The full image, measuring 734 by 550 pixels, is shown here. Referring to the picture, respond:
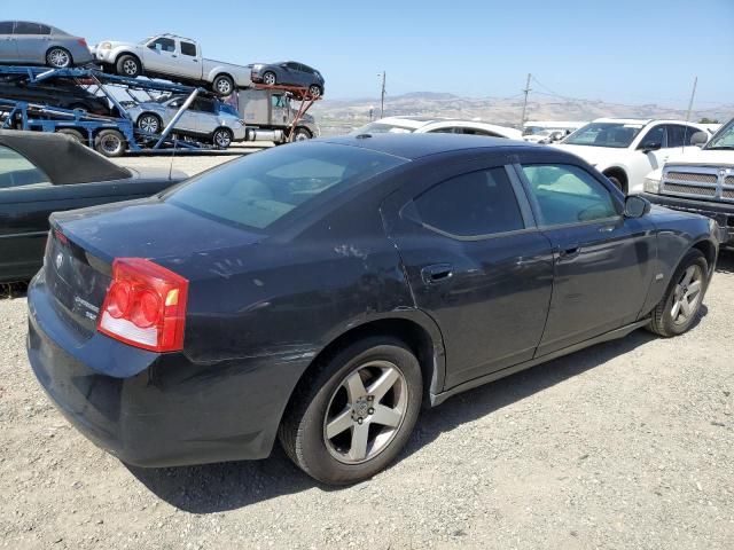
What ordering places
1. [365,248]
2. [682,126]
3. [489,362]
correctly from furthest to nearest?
[682,126]
[489,362]
[365,248]

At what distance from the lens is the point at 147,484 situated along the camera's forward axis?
2.70 metres

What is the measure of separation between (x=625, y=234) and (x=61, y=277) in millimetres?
3266

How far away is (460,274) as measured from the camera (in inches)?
113

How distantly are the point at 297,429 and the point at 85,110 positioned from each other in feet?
56.2

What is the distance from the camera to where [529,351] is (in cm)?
337

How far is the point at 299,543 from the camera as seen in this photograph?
2.39 m

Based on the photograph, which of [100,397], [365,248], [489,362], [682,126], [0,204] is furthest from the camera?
[682,126]

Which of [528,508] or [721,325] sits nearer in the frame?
[528,508]

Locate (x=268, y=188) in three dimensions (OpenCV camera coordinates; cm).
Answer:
(-49, -44, 296)

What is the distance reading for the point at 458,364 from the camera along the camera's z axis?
301 cm

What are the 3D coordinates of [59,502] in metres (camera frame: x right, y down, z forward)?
(-1.33, 0.98, 2.54)

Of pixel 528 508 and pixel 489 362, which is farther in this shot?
pixel 489 362

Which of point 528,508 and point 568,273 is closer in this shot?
point 528,508

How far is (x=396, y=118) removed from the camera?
1245 cm

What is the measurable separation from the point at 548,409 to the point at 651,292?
1.32 meters

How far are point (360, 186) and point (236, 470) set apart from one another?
1486 millimetres

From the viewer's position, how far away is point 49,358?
2.46 m

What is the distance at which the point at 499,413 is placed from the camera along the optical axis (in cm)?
348

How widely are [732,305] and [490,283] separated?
4009 mm

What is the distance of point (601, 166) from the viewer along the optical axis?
32.0ft

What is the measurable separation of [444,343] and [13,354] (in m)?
2.91

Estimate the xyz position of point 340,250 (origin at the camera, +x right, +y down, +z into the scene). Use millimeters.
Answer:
(-115, -105, 2512)
